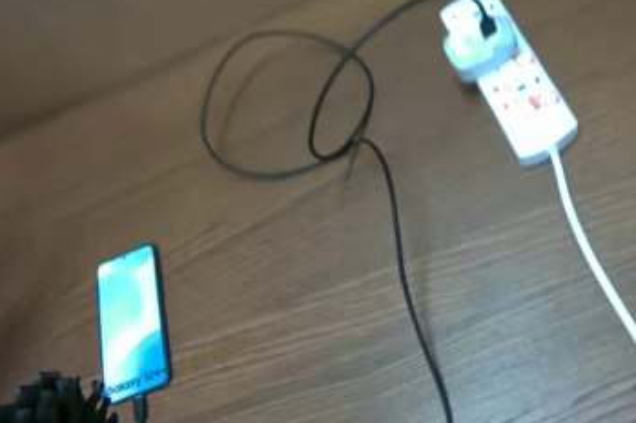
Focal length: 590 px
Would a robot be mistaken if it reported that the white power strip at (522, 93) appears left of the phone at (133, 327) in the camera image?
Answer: yes
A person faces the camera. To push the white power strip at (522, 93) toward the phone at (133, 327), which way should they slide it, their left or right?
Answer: right
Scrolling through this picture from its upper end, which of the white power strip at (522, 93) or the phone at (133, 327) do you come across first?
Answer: the white power strip
